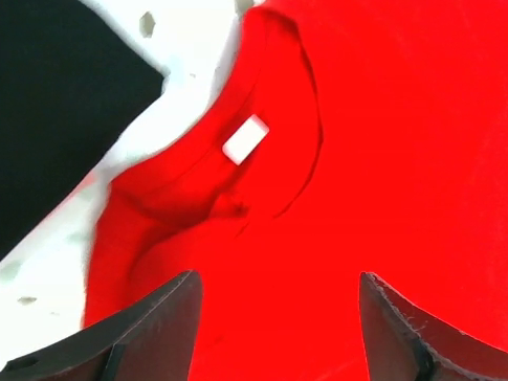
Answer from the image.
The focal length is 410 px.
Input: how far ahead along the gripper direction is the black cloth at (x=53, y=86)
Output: Around 6.0 centimetres.
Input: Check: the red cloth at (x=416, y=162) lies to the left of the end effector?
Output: No.
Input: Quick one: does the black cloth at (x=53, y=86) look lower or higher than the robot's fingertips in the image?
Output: Higher.
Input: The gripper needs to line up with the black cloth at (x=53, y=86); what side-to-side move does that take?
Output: Left 8.6 centimetres.
